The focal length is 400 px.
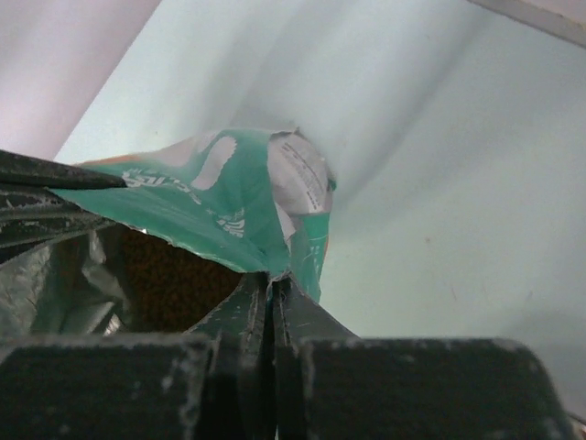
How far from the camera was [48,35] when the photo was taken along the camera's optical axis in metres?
0.534

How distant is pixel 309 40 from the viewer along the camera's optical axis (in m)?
0.505

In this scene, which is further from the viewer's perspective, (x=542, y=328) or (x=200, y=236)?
(x=542, y=328)

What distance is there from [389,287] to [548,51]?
0.295m

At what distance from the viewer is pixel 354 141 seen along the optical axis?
465 mm

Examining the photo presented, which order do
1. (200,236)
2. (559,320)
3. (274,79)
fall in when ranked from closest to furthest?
(200,236) < (559,320) < (274,79)

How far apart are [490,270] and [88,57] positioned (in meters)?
0.632

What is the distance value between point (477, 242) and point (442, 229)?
0.115ft

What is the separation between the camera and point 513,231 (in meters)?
0.401

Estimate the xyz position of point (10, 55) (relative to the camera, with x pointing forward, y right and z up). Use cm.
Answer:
(51.1, -38.5, 22.4)

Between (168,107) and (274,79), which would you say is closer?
(274,79)

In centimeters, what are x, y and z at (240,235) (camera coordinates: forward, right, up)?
(14.5, -2.0, -0.6)

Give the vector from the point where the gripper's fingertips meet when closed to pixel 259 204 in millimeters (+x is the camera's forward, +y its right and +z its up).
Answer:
(17, -5, 24)

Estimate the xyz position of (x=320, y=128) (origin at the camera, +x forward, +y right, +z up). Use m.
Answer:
(0.481, 0.032, 0.110)

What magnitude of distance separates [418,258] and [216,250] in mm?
337

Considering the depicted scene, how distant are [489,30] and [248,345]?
0.490 metres

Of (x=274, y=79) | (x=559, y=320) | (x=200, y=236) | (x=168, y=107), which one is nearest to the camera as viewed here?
(x=200, y=236)

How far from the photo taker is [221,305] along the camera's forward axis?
0.321 ft

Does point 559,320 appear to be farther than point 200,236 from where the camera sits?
Yes

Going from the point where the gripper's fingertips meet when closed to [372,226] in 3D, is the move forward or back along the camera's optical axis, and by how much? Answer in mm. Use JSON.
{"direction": "forward", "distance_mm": 294}

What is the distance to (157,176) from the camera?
0.524ft

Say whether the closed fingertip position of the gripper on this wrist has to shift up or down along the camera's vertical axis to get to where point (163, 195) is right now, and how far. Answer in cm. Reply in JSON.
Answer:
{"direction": "up", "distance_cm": 2.7}

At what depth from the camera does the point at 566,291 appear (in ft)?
1.247

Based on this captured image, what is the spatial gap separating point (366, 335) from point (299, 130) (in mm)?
251

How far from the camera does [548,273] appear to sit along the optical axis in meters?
0.387

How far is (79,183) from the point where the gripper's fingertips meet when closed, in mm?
71

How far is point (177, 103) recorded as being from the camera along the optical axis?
0.552 m
